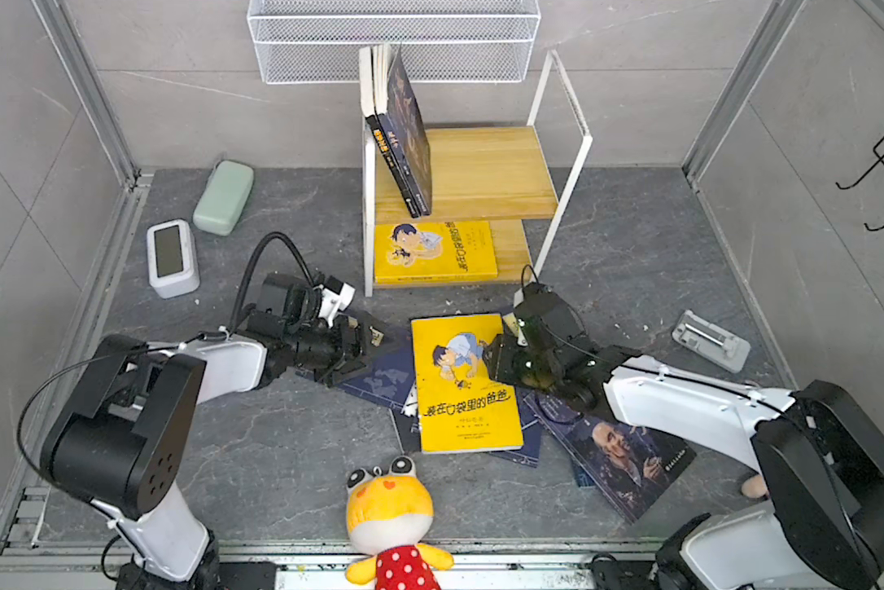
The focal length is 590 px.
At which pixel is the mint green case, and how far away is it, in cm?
(222, 200), 115.4 cm
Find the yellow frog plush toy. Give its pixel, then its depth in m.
(388, 509), 0.747 m
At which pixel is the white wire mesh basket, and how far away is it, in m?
(286, 13), 0.942 m
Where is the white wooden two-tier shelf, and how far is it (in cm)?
(498, 175), 93.6 cm
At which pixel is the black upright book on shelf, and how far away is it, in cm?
(388, 94), 75.4 cm
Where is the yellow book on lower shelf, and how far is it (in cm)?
(441, 249), 104.3 cm
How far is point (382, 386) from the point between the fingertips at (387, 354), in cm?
5.5
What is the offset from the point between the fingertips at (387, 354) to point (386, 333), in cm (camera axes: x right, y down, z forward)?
-0.1, -3.9, -4.3
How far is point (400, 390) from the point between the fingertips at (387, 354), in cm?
5.9
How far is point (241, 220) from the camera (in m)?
1.143
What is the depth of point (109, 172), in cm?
123.3
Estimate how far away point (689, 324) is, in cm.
98.3
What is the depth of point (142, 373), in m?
0.535
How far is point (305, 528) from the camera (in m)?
0.805
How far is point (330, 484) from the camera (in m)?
0.841
